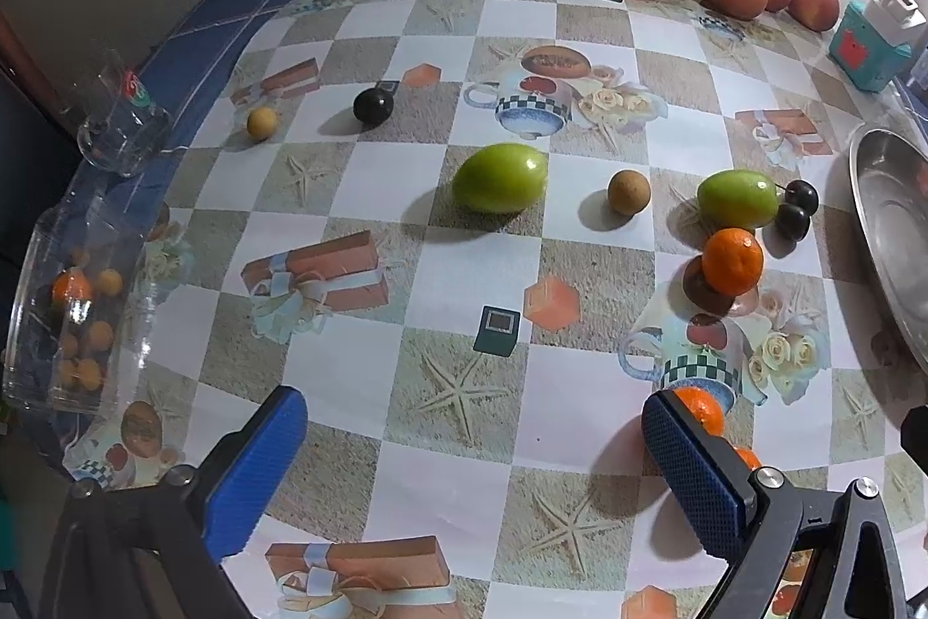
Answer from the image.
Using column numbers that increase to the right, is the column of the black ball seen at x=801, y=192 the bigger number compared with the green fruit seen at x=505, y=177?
Yes
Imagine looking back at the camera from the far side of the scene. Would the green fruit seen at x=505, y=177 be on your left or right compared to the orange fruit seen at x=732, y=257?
Right
